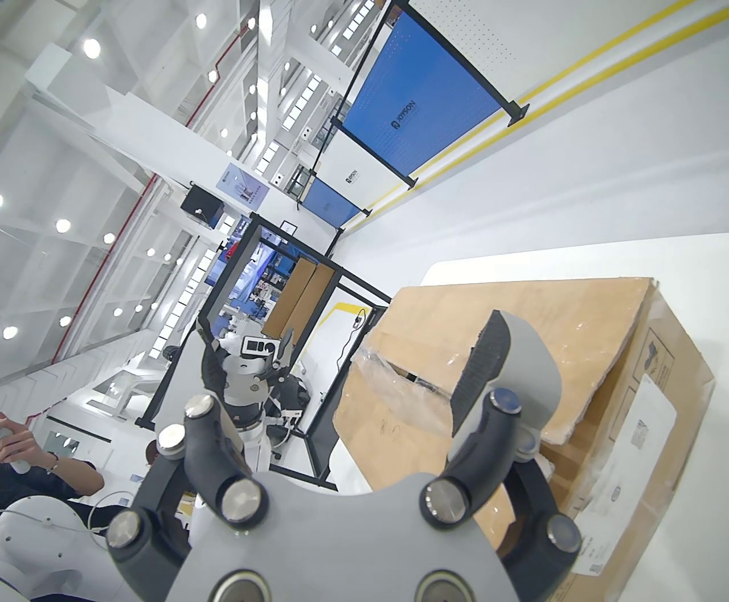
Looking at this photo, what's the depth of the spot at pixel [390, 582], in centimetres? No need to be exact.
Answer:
5 centimetres
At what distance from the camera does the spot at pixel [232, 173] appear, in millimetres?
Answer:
3587 millimetres
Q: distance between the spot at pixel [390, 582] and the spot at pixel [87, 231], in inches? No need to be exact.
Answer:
216 inches
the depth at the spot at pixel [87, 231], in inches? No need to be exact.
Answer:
151 inches
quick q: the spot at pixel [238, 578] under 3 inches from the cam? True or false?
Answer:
True
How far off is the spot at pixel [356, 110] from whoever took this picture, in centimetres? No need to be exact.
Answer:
240 centimetres
